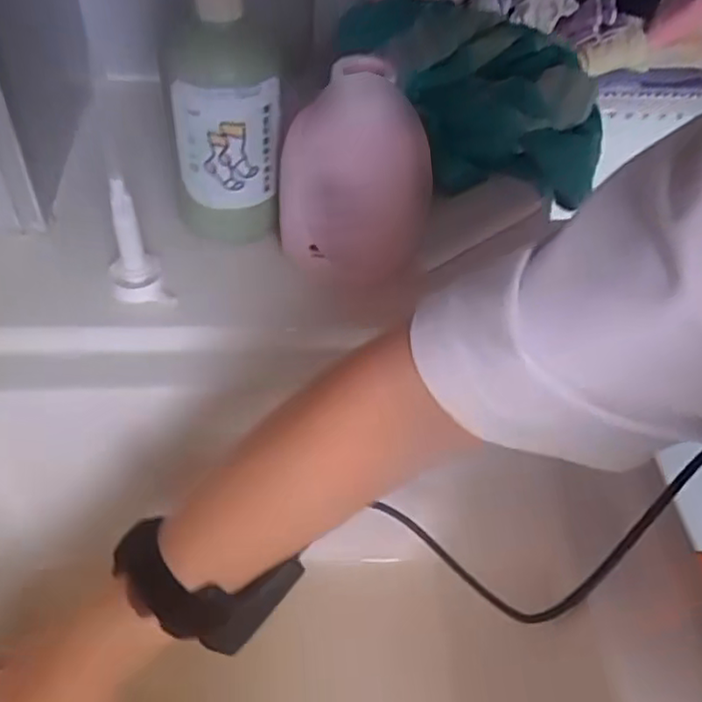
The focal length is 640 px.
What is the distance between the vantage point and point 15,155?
1.450 ft

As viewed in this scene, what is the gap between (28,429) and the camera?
389 millimetres

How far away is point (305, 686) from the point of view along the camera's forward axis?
0.45m

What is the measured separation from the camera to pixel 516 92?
1.696 feet

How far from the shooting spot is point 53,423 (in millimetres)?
389

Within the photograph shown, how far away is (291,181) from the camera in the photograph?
40.0 cm

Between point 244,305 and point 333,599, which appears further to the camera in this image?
point 333,599

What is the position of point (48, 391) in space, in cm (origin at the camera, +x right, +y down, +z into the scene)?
(-18.5, 2.5, 37.7)

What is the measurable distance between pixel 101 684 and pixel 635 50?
1.96m

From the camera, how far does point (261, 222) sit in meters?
0.46

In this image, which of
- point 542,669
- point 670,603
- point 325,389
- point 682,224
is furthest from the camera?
point 542,669

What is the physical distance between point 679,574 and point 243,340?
0.29 meters

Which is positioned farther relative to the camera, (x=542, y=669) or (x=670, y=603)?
(x=542, y=669)

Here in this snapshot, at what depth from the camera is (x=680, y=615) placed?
0.36m

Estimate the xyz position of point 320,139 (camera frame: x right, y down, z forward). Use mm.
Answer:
(-19, -120, 383)

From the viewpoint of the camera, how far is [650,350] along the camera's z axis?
0.21 m

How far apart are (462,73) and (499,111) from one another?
0.04 m

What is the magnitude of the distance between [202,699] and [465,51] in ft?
1.67

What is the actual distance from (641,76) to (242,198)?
167.2cm

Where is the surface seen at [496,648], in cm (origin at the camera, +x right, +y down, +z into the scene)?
(10.5, 21.9, 46.3)

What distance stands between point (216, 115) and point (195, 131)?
0.75 inches

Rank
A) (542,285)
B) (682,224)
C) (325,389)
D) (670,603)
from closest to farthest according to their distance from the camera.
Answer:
(682,224) → (542,285) → (325,389) → (670,603)

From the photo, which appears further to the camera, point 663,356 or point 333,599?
point 333,599
